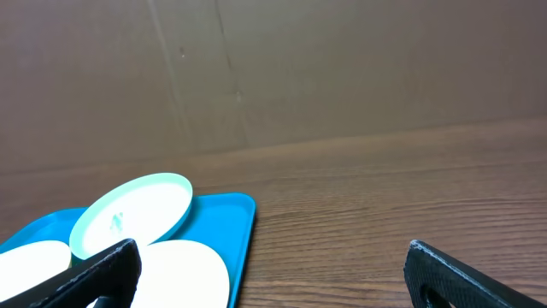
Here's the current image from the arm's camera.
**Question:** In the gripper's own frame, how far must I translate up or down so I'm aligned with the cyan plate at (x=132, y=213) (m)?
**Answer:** 0.212 metres down

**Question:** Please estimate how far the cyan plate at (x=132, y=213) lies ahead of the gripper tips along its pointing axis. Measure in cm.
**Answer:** 30.4 centimetres

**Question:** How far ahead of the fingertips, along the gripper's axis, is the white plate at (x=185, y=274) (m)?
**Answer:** 0.168 metres

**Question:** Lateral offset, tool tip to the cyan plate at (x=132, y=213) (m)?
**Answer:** 0.233 metres to the left

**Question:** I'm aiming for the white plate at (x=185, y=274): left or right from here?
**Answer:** Left

